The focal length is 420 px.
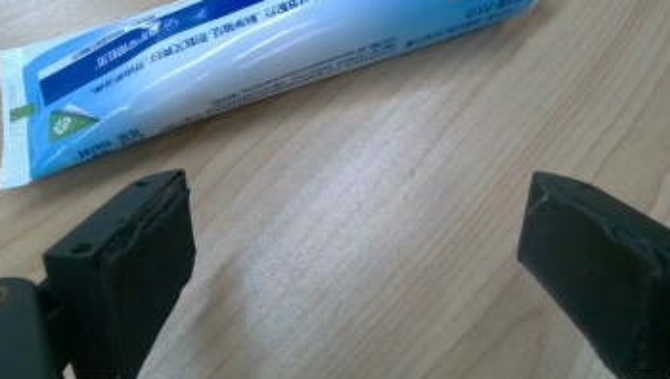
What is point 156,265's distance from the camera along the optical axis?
0.08m

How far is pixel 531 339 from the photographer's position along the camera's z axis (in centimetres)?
11.5

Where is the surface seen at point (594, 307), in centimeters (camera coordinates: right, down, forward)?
(4.9, 2.2, 7.8)

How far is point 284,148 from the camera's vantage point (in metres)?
0.14

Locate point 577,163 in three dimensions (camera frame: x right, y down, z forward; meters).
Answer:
(0.083, -0.009, 0.142)

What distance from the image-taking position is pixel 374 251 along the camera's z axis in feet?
0.41

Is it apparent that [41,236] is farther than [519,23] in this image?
No

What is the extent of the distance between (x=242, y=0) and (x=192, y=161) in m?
0.05

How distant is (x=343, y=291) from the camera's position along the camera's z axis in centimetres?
12.0

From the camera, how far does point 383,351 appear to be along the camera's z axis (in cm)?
11.3

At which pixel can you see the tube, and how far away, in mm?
[251,43], 128 mm

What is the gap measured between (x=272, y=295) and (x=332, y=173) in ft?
0.14

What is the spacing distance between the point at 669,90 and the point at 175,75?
17.7 centimetres

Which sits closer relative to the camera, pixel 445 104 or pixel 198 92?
pixel 198 92

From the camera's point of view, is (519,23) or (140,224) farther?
(519,23)

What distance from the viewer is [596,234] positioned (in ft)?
0.25

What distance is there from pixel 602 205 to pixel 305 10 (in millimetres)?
98

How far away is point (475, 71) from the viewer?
0.522 ft
